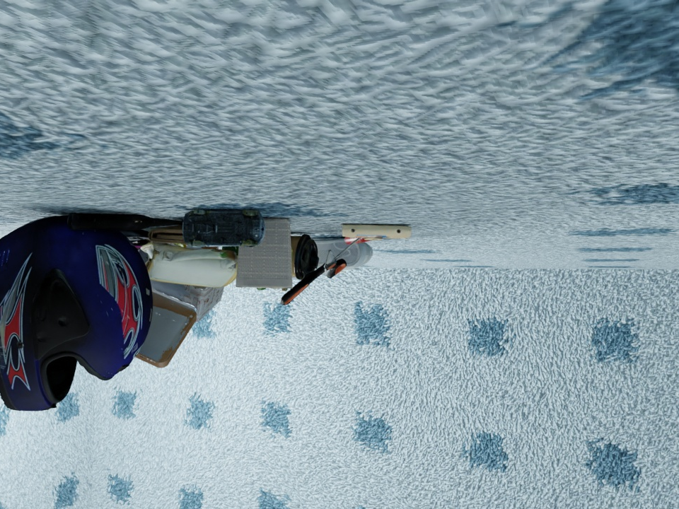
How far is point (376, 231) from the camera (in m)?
1.11
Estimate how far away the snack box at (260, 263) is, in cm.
123.1
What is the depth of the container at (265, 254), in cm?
105.1
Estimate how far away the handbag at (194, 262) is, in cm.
111.2
